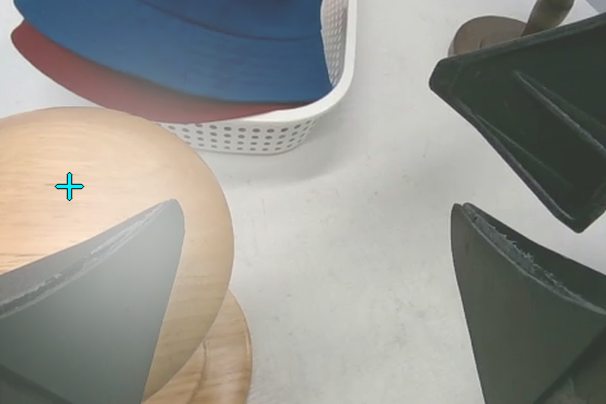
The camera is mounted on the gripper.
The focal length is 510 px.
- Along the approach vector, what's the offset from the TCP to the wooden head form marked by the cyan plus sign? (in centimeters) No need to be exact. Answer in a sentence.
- The forward offset of the wooden head form marked by the cyan plus sign from the gripper's fingertips along the tool axis is 1 cm.
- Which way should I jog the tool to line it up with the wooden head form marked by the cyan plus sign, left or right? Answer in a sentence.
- To grasp the wooden head form marked by the cyan plus sign, the jaws have to slide left.
